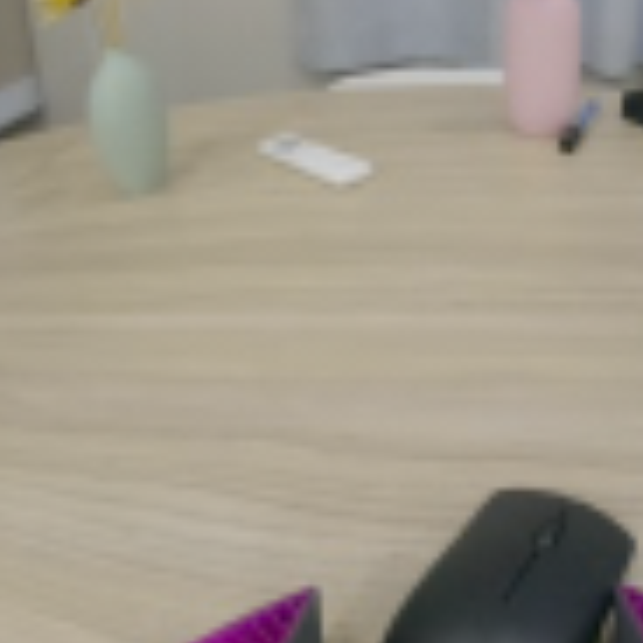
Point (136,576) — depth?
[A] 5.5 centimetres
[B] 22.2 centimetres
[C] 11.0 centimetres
[B] 22.2 centimetres
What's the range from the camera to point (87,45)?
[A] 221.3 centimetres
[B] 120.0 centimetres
[B] 120.0 centimetres
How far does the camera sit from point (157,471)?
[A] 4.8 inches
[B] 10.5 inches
[B] 10.5 inches
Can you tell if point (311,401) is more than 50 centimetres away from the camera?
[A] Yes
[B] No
[B] No
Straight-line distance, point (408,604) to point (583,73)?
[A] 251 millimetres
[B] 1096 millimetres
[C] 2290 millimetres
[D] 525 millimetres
[B] 1096 millimetres
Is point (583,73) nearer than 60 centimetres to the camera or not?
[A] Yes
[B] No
[B] No
